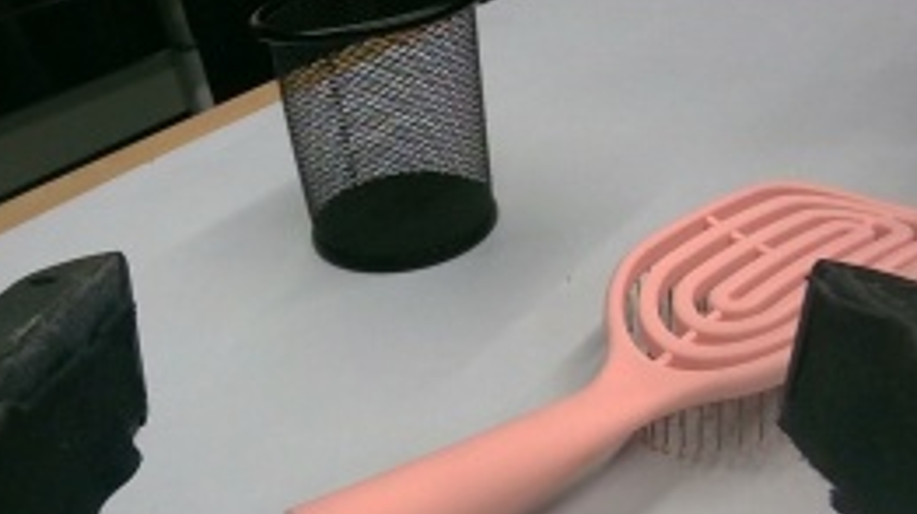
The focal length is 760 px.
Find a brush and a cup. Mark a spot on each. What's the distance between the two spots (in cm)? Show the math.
Brush: pixel (712, 281), depth ≈ 22.1 cm
Cup: pixel (369, 33), depth ≈ 25.6 cm
Difference across the image ≈ 13.3 cm
Depth difference = 25.6 − 22.1 = 3.5 cm
Total distance = √(difference across the image² + depth difference²) = √(13.3² + 3.5²) = 13.8 cm
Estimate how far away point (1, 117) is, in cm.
162.0
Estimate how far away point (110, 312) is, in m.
0.090
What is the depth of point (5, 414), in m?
0.071
